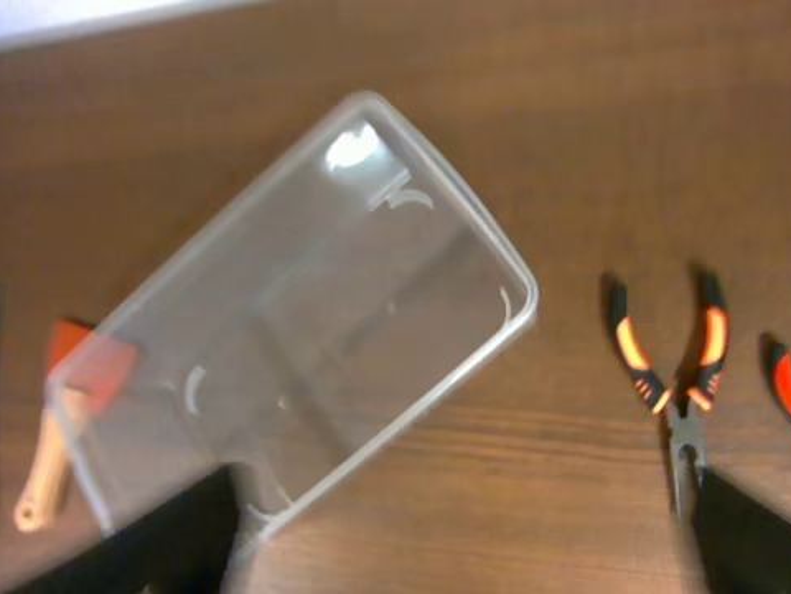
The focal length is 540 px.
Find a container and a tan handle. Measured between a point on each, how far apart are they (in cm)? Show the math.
Container: pixel (346, 291), depth ≈ 43.9 cm
Tan handle: pixel (43, 492), depth ≈ 46.8 cm
Difference across the image ≈ 32.8 cm
Depth difference = 46.8 - 43.9 = 2.9 cm
Total distance = sqrt(difference across the image^2 + depth difference^2) = sqrt(32.8^2 + 2.9^2) = 32.9 cm
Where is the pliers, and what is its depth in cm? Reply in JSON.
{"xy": [688, 451], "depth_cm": 35.5}
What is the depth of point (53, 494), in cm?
47.5
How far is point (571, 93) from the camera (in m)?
0.42
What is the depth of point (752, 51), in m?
0.39
